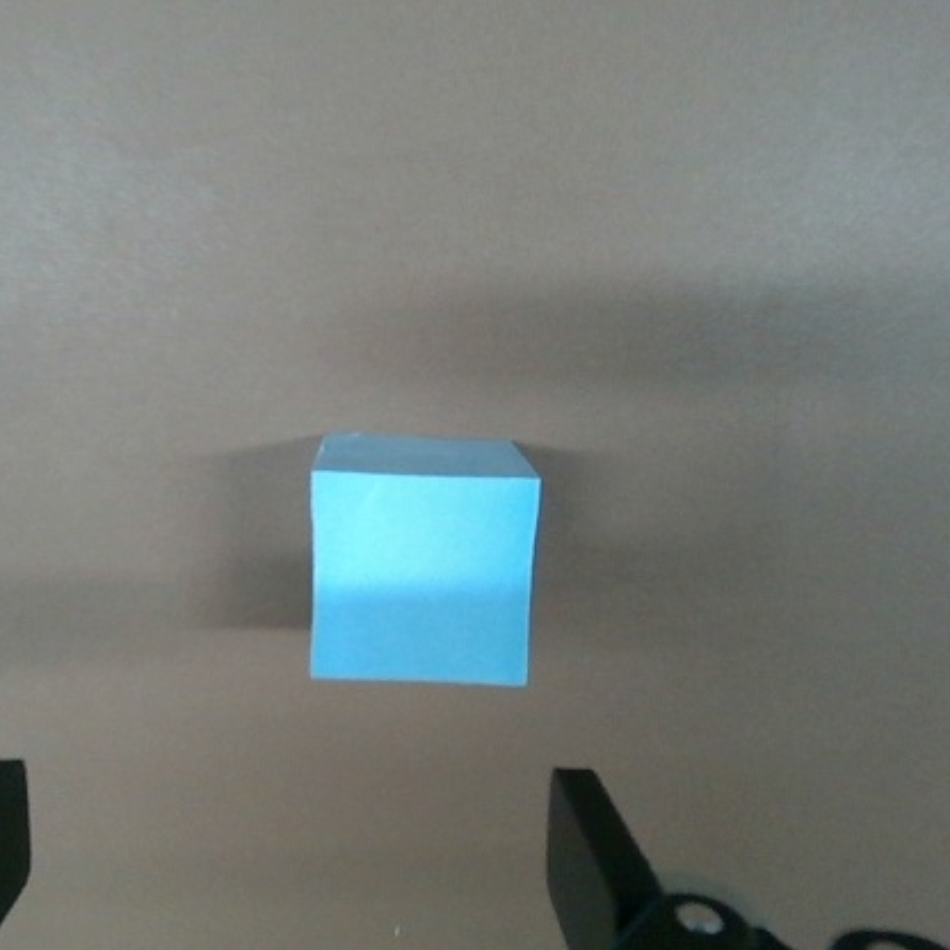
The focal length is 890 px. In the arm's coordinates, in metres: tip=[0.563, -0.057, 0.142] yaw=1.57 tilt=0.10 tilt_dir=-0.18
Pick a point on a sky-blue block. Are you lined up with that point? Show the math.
Sky-blue block: pixel (421, 519)
Spot straight below the gripper: (312, 658)
Gap right in the picture ~ 0.029 m
Gap up in the picture ~ 0.038 m
Picture right, in the arm's axes = (cos(yaw), sin(yaw)) = (cos(1.57), sin(1.57)) = (0.001, 1.000)
Picture up, in the arm's axes = (-sin(yaw), cos(yaw)) = (-1.000, 0.001)
Move = gap right * picture right + gap up * picture up = 0.029 * (0.001, 1.000) + 0.038 * (-1.000, 0.001) = (-0.038, 0.029) m
New position = tip + move = (0.563, -0.057) + (-0.038, 0.029) = (0.525, -0.028) m
Length of the move = sqrt((-0.038)**2 + 0.029**2) = 0.048 m
Lined up (within 0.02 m)? 0.048 >= 0.02, so no
